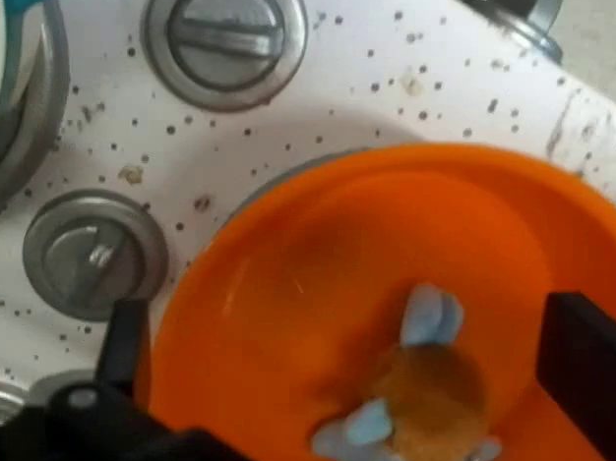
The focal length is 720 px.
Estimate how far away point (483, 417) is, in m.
0.233
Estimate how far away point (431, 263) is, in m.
0.247
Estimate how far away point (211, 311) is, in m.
0.245
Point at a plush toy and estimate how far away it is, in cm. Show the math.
Position in the image: (411, 437)
Opposite edges: (380, 371), (499, 453)
Span in pixels = √((499 - 380)² + (453 - 371)²) = 145 px
True span ≈ 4.6 cm
Distance from the camera = focal length × true span / span in pixels = 720 × 4.6 / 145 = 22.8 cm
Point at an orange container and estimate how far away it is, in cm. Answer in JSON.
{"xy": [460, 216], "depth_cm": 23.5}
